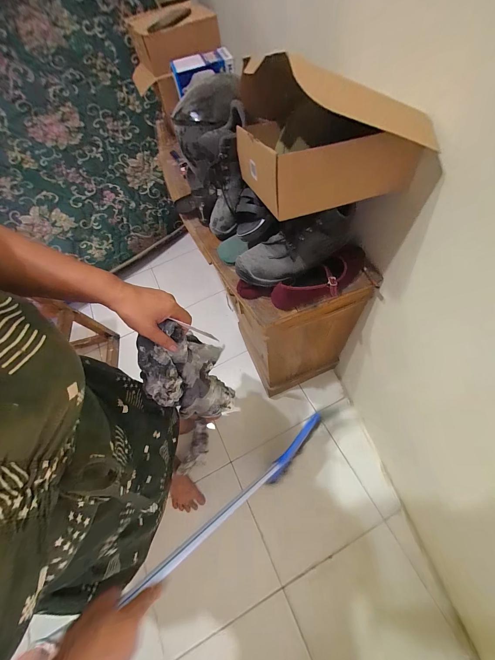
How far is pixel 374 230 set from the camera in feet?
1.97

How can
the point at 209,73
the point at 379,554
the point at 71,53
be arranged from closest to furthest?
the point at 209,73 → the point at 379,554 → the point at 71,53

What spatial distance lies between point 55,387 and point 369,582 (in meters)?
1.04

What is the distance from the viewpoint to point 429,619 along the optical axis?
67.7 centimetres

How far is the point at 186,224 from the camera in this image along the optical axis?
2.398 ft

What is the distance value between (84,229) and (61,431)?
1274mm

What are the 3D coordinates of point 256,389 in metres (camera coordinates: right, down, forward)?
(0.040, 0.256, 1.074)

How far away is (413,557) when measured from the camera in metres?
0.75

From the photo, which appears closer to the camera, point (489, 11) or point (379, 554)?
point (489, 11)

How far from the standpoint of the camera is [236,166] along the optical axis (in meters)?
0.57

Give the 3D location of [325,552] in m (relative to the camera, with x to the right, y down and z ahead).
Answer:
(0.256, 0.732, 0.823)

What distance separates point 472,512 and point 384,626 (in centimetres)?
46.4

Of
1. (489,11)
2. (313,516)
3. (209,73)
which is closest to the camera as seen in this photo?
(489,11)

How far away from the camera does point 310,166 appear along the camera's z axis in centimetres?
38.5

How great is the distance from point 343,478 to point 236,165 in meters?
1.04

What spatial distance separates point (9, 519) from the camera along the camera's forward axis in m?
0.18

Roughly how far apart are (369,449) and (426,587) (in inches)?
14.32

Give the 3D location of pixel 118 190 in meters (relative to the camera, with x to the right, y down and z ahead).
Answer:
(-0.630, -0.682, 1.224)

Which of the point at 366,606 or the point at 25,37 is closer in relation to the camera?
the point at 366,606

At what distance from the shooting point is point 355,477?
88.6cm

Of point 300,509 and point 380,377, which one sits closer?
point 380,377

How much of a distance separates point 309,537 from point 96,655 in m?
0.81

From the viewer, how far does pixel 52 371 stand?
21.9cm
